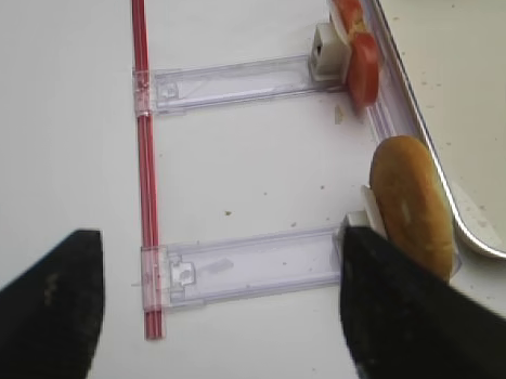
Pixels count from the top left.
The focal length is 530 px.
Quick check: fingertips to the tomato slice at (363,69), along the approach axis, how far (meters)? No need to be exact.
0.22m
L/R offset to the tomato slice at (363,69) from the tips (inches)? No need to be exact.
Right 4in
